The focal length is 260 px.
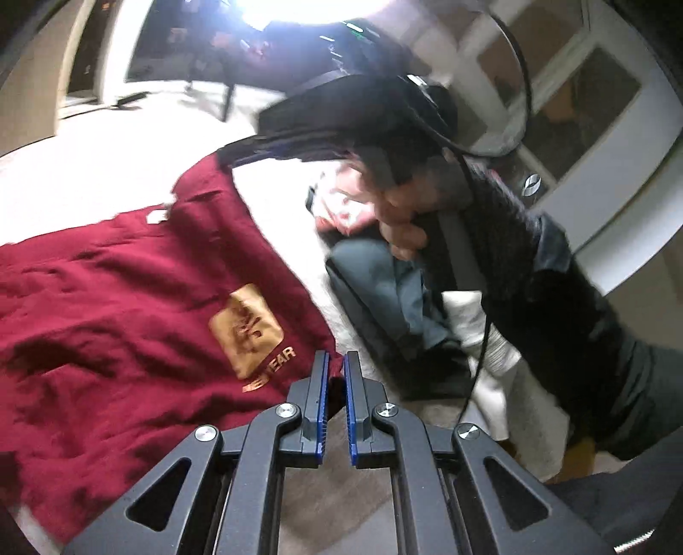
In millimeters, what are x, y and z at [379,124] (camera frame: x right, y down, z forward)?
(21, -85, 117)

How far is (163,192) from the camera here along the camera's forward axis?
24.0 cm

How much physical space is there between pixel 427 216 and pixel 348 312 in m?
0.153

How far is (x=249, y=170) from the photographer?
0.333 metres

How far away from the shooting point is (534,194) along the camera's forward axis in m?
1.148

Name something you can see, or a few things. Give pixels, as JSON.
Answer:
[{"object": "gold square logo", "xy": [246, 328]}, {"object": "dark red shirt", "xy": [128, 308]}]

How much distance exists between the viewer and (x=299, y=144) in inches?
5.37

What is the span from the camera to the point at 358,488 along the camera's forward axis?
18.1 centimetres

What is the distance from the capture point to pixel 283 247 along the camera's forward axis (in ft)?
0.942

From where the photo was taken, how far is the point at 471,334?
0.314m

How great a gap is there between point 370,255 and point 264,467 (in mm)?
245

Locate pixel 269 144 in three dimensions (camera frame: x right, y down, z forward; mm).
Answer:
(-40, -83, 133)

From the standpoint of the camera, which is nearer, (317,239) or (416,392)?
(416,392)

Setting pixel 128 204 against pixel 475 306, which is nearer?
pixel 128 204

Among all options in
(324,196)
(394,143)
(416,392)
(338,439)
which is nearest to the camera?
(394,143)

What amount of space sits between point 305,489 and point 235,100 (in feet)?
2.206

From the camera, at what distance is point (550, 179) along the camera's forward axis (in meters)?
1.043

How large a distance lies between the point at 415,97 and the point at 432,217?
72 millimetres
